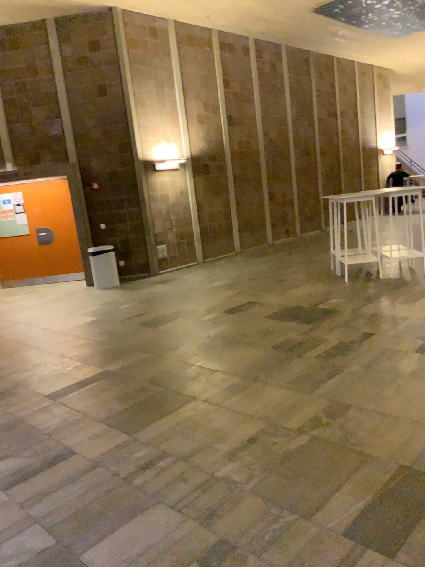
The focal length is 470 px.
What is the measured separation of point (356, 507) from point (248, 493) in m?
0.50

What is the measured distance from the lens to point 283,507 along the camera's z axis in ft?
6.98

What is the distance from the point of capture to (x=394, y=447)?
247 cm

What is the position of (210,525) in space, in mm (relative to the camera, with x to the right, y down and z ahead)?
(-5, 1091, 2074)

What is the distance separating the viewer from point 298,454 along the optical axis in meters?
2.52

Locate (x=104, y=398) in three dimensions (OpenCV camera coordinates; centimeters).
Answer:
(-81, 91, 354)

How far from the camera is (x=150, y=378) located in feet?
12.5

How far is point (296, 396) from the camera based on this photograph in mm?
3199

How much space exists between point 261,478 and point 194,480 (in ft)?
1.12

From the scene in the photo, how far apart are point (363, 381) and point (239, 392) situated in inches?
34.4

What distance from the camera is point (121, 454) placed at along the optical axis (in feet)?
9.00

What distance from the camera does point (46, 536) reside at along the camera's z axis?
7.02 ft

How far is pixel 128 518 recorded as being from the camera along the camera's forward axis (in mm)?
2182

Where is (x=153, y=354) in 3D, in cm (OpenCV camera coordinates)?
(-55, 72, 438)

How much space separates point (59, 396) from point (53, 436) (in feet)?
2.14

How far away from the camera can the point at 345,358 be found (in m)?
3.74
